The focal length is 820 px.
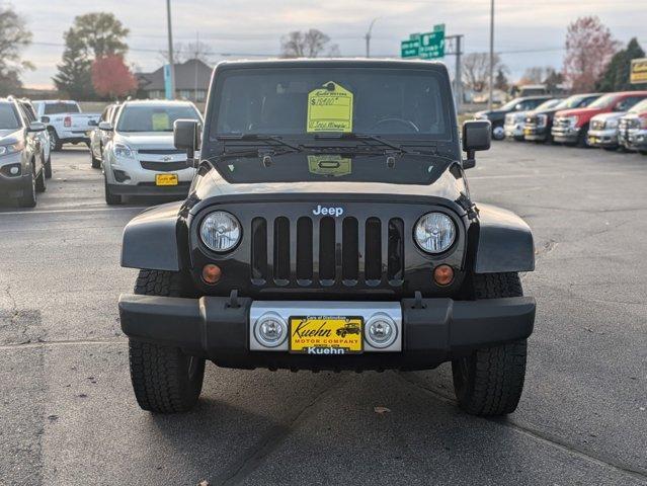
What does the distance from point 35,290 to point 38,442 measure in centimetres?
355

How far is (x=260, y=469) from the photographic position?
12.1 ft

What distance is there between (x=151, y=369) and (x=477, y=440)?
5.40 ft

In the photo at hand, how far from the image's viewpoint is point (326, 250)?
381 centimetres

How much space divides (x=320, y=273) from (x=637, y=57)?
203 feet

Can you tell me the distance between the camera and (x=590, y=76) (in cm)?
6769

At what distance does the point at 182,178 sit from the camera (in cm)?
1286

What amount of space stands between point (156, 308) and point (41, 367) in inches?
68.4

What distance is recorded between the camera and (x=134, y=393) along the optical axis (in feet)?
14.8

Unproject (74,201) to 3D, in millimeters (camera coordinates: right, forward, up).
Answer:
(-4194, 13852, 691)

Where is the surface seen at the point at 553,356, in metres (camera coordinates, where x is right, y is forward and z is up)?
(1.49, 5.32, -0.74)

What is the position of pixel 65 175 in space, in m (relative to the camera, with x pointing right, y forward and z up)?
(-5.99, 19.08, 1.56)

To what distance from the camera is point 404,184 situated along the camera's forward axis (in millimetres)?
4098

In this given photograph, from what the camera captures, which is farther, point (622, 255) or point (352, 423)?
point (622, 255)

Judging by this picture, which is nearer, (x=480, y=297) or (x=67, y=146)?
(x=480, y=297)

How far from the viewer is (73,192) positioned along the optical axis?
604 inches

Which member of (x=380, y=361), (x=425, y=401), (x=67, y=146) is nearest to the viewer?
(x=380, y=361)

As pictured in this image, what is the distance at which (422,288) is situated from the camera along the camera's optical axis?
386cm

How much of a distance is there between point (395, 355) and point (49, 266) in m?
5.57

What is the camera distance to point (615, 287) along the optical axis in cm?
735

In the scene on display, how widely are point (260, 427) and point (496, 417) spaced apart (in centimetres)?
122

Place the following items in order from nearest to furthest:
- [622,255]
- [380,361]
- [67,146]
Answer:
1. [380,361]
2. [622,255]
3. [67,146]
